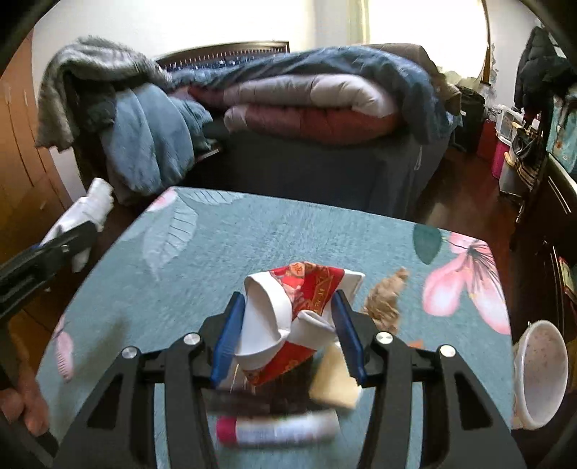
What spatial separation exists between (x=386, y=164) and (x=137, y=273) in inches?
19.23

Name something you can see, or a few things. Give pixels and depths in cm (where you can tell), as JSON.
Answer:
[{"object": "paper", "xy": [90, 207]}, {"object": "pink-capped tube", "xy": [273, 431]}, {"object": "white plastic cup", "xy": [541, 375]}, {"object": "beige scrap", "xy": [333, 382], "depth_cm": 13.3}, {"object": "table", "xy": [216, 260], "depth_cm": 25.1}, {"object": "brown crumpled scrap", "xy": [386, 299], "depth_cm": 16.6}]

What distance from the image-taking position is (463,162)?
1568 millimetres

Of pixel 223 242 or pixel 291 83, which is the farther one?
pixel 291 83

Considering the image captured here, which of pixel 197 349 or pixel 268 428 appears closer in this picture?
pixel 197 349

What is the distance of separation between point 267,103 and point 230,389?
0.642m

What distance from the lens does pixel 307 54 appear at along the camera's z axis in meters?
0.419

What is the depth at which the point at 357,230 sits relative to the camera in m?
0.270

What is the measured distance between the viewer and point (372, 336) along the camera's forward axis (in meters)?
0.077

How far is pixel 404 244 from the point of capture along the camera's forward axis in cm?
24.8

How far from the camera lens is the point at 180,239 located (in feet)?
0.922

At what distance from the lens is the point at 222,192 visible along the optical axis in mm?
358

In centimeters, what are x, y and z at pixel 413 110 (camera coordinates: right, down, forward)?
(24.9, -26.0, 34.1)

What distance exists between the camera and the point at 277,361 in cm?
9.9

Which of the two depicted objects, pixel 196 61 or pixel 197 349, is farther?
pixel 196 61

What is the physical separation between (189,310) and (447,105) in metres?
0.998

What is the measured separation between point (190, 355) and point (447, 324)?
0.222 meters

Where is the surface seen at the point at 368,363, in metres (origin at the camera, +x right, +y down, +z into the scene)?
(0.027, 0.043, 0.065)
